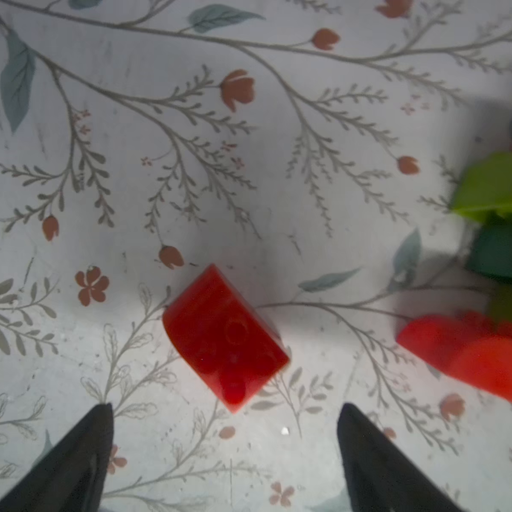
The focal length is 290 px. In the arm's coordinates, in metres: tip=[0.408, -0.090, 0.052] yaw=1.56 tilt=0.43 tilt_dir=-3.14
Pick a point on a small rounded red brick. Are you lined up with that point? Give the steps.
Small rounded red brick: pixel (222, 338)
Where the gripper would land: (221, 388)
Gap right in the picture ≈ 0.001 m
Gap up in the picture ≈ 0.018 m
Picture right, in the arm's axes = (cos(yaw), sin(yaw)) = (cos(1.56), sin(1.56)) = (0.011, 1.000)
Picture up, in the arm's axes = (-sin(yaw), cos(yaw)) = (-1.000, 0.011)
Move = gap right * picture right + gap up * picture up = 0.001 * (0.011, 1.000) + 0.018 * (-1.000, 0.011) = (-0.018, 0.001) m
Goal = tip + move = (0.408, -0.090) + (-0.018, 0.001) = (0.390, -0.089) m
Length of the move = sqrt((-0.018)^2 + 0.001^2) = 0.018 m
Lined up (within 0.02 m)? 0.018 < 0.02, so yes
